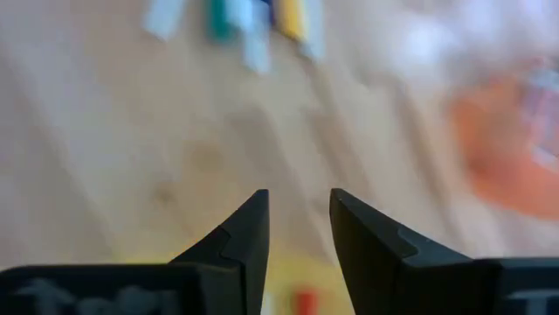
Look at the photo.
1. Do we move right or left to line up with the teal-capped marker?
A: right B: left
B: left
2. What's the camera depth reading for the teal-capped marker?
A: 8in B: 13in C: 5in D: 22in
A: 8in
